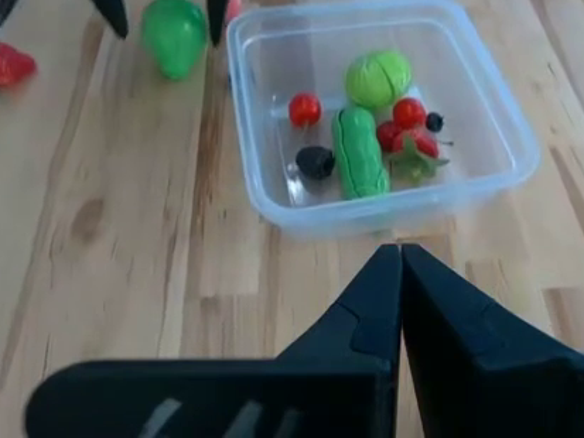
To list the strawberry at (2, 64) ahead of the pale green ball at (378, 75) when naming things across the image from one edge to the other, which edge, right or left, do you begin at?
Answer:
Left
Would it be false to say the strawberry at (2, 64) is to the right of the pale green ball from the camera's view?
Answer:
Yes
